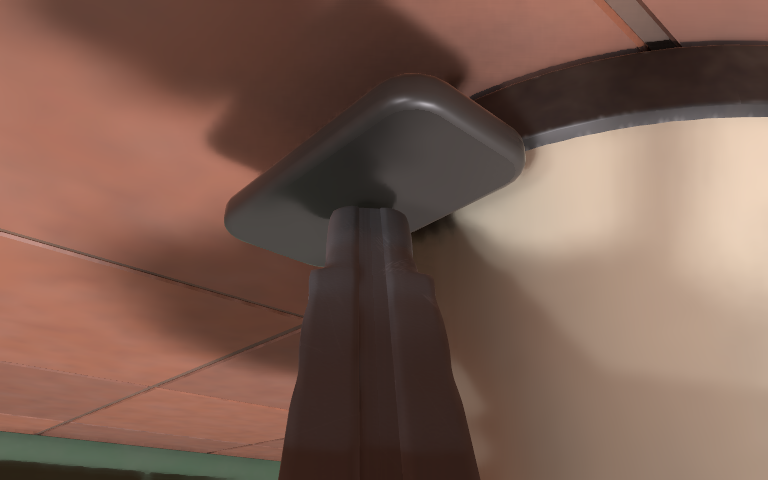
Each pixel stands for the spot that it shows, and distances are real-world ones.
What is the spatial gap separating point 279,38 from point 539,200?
0.297 feet

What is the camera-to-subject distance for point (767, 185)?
152mm

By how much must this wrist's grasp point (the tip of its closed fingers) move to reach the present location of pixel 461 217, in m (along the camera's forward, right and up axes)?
(0.015, 0.029, 0.005)

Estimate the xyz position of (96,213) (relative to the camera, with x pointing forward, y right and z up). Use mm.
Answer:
(271, -133, 12)

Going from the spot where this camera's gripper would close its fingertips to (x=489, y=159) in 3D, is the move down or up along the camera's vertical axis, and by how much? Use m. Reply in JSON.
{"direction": "up", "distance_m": 0.019}

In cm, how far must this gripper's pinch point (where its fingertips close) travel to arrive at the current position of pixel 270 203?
3.1

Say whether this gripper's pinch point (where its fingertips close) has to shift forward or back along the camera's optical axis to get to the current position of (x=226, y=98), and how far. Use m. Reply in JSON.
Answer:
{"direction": "forward", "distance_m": 0.031}

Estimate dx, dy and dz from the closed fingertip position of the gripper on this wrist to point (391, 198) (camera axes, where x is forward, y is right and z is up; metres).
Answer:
(0.003, 0.007, 0.010)

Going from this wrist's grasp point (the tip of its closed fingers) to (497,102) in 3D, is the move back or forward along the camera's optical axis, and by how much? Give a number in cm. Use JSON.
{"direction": "forward", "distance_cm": 1.9}

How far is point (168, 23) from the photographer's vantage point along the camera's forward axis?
17.0 centimetres

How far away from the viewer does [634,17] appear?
6.63 inches

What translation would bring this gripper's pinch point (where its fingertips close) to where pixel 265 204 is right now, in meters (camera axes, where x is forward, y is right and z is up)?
(0.007, -0.031, 0.009)

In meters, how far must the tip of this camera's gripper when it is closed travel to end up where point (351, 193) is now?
0.013

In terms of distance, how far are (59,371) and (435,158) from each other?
1.686 feet

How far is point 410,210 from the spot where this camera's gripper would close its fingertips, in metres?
0.017

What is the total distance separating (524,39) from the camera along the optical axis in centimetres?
17.4

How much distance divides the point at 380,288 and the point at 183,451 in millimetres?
1007

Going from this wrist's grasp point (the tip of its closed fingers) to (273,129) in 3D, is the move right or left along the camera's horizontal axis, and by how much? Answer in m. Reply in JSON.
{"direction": "left", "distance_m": 0.036}

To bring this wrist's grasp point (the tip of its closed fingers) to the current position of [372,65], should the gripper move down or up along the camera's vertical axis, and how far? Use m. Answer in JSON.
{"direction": "up", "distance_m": 0.053}

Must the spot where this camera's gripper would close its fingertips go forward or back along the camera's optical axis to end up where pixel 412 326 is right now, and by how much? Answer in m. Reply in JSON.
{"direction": "back", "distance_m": 0.057}
